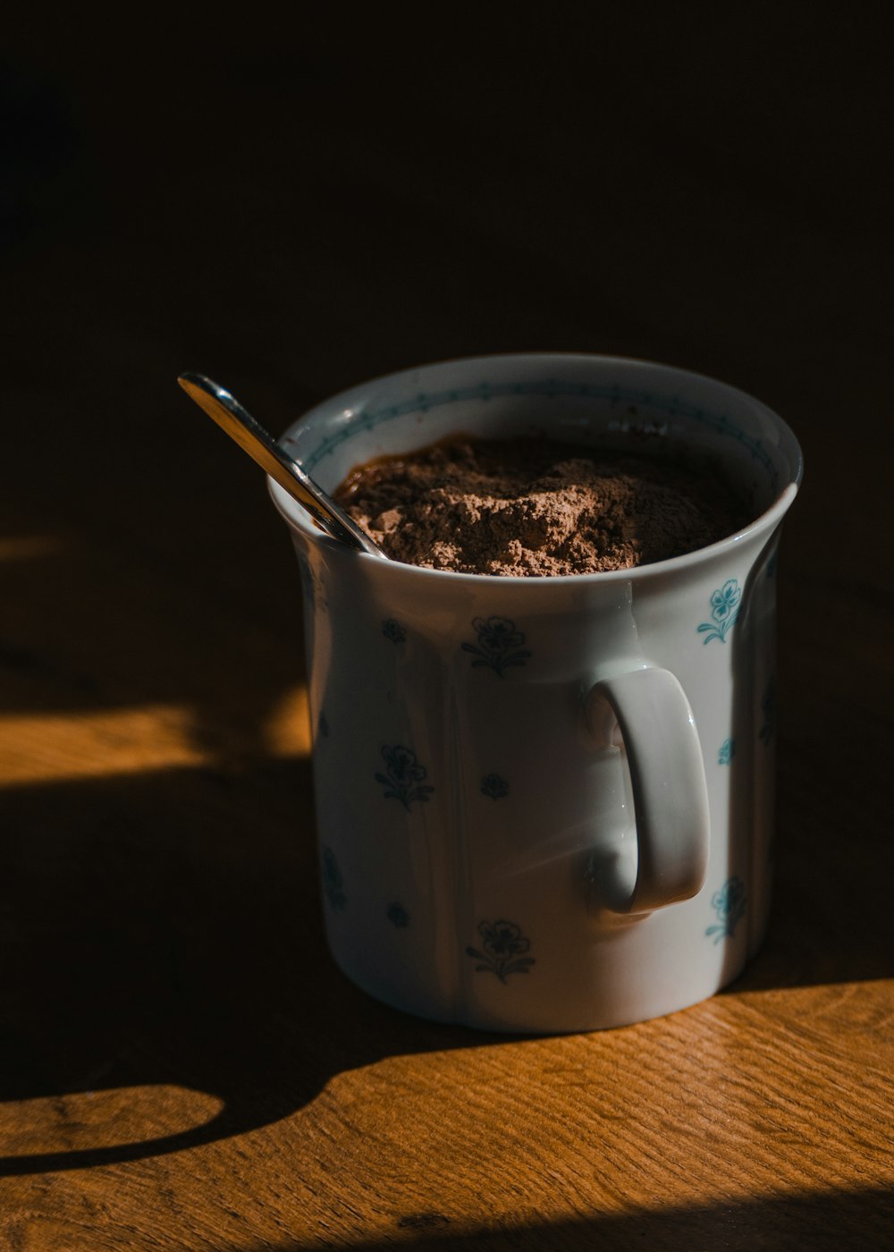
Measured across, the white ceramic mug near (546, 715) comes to 7.8 cm.
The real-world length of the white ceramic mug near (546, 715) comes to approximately 11.3 cm.
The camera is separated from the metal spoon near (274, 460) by 41.1 cm.
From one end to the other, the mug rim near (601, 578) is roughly 8.7 cm.
